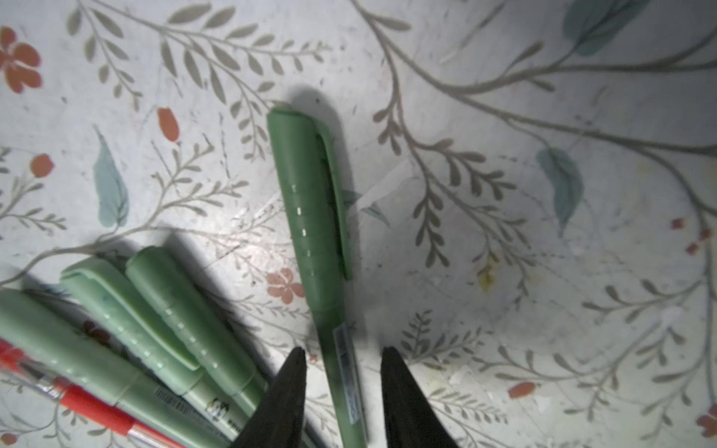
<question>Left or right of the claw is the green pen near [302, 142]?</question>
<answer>The answer is left.</answer>
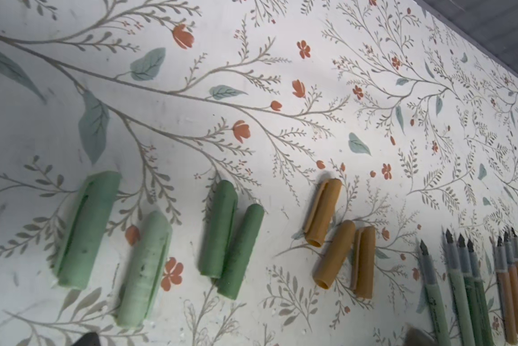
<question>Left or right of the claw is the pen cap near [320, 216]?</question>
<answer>The answer is right.</answer>
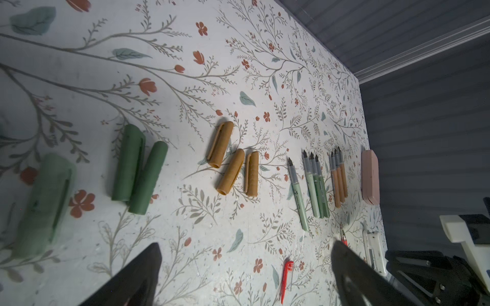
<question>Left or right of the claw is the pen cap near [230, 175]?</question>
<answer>The answer is left.</answer>
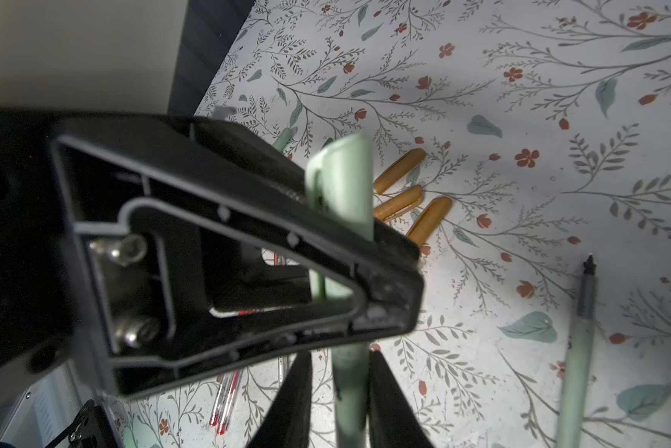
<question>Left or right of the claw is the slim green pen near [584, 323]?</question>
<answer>The answer is right.</answer>
